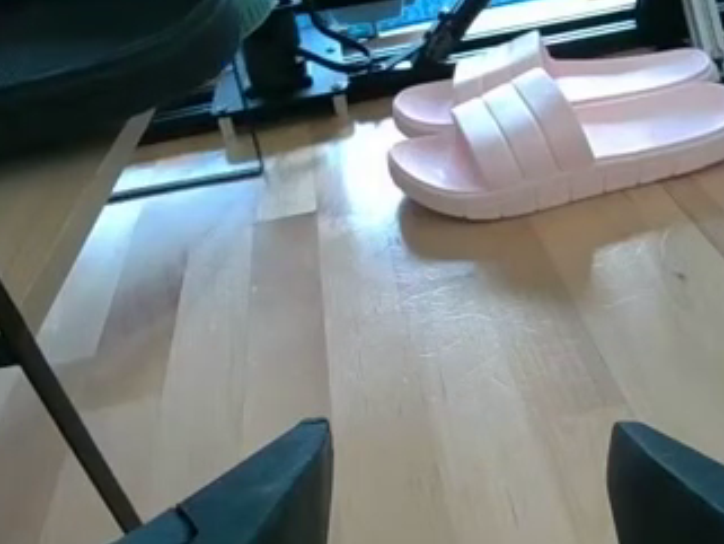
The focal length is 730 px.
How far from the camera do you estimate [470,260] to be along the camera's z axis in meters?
0.469

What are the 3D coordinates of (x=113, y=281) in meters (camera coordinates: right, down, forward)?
(-0.174, 0.007, 0.527)

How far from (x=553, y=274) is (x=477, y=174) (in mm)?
100

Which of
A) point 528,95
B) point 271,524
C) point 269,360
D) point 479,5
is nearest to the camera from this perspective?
point 271,524

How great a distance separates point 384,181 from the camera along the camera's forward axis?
580 mm

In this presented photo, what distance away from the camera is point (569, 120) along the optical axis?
0.484 m

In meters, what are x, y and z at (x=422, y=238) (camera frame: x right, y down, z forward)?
(0.042, -0.022, 0.500)

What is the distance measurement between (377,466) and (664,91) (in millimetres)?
375

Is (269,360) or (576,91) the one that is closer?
(269,360)

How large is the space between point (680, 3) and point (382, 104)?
0.964ft

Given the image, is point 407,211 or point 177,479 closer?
point 177,479

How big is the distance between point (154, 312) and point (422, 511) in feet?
0.814

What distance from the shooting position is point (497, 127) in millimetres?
503

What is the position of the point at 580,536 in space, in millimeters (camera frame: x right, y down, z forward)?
(90, 109, 289)

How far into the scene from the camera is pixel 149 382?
1.393 feet

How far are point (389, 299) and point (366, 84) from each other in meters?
0.342

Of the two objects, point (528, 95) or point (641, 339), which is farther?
point (528, 95)

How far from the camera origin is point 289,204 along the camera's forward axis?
22.67 inches

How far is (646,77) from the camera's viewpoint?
57.2cm

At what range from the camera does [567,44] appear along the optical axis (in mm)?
726

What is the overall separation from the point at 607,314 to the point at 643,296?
2.6 centimetres

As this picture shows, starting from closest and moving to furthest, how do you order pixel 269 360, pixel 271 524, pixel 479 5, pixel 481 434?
1. pixel 271 524
2. pixel 481 434
3. pixel 269 360
4. pixel 479 5

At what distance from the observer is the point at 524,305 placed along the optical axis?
420mm
